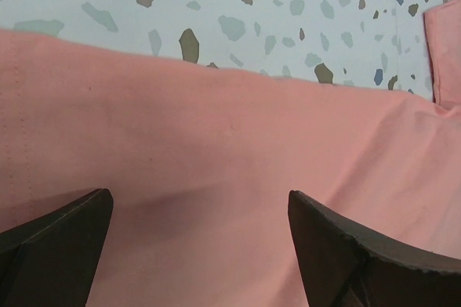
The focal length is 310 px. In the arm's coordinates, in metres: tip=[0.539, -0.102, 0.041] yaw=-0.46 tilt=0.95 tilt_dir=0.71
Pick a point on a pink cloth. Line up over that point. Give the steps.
Pink cloth: pixel (200, 151)
Where the gripper would land: (177, 190)
Gap right in the image ~ 0.013 m
Gap up in the image ~ 0.022 m
Image right, in the arm's axes = (cos(yaw), sin(yaw)) = (cos(-0.46), sin(-0.46)) = (0.896, -0.444)
Image up, in the arm's axes = (-sin(yaw), cos(yaw)) = (0.444, 0.896)
Move = gap right * image right + gap up * image up = 0.013 * (0.896, -0.444) + 0.022 * (0.444, 0.896) = (0.021, 0.014) m
New position = tip + move = (0.539, -0.102) + (0.021, 0.014) = (0.560, -0.088) m
Distance to move = sqrt(0.021**2 + 0.014**2) = 0.025 m
Lined up already (within 0.02 m)? 0.025 >= 0.02, so no
